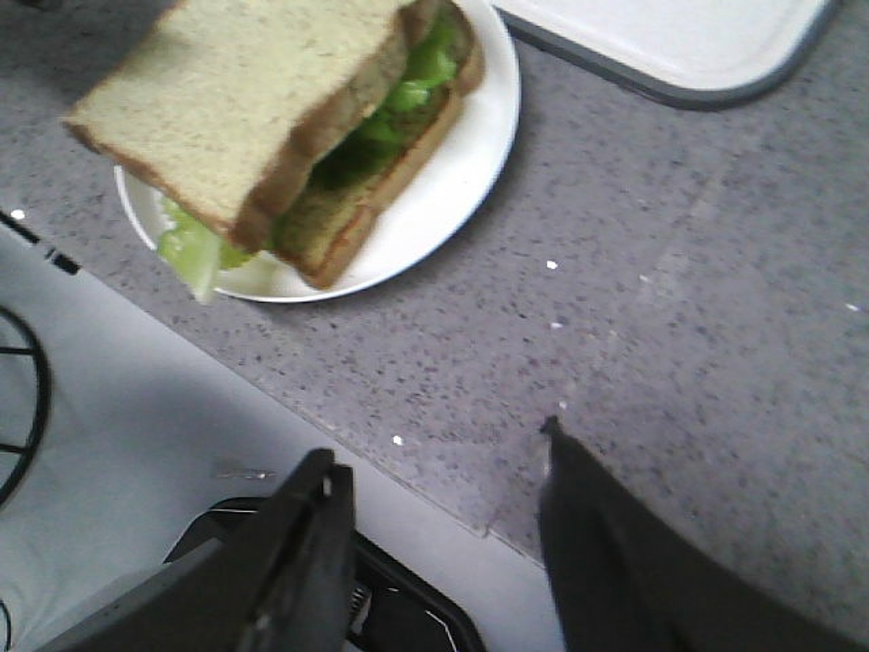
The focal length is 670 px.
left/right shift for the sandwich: 5.8 cm to the left
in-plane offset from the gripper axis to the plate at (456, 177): 0.7 cm to the right / 2.2 cm up
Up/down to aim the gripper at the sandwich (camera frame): up
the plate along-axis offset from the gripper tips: 19.8 cm
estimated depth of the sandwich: 23.8 cm
